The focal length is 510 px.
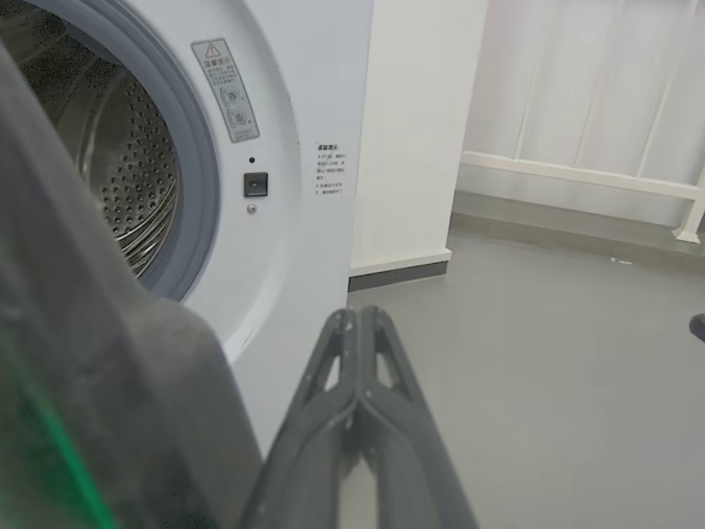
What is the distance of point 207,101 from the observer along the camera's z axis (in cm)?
42.2

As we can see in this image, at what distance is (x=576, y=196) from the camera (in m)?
1.879

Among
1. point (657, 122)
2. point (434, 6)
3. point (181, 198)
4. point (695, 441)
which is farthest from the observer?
point (657, 122)

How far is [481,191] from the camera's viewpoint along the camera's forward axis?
2.046m

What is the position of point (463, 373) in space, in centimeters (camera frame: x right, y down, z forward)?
(22.9, 22.7, 104.7)

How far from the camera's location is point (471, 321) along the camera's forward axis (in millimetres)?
1232

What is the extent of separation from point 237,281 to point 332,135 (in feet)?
0.542

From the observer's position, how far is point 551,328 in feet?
4.043

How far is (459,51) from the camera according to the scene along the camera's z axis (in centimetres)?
122.1

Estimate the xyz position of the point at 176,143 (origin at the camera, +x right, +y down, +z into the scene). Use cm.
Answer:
(-14.2, -9.7, 42.4)

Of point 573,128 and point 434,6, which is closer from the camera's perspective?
point 434,6

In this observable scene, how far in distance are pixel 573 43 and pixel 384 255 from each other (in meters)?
1.013

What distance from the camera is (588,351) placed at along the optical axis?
3.791 ft

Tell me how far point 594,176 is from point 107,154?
161.7 centimetres

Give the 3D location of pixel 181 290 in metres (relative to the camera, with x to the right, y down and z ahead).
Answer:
(-0.156, 0.025, 0.472)

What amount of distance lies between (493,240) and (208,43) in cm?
144.9

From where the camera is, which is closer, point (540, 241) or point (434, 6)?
point (434, 6)

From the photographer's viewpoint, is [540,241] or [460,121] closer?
[460,121]

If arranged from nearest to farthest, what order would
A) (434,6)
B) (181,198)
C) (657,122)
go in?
(181,198), (434,6), (657,122)

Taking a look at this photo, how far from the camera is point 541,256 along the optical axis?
64.25 inches

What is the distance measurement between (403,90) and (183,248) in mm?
860

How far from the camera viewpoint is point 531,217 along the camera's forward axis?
1888 mm

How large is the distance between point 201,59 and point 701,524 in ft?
3.001
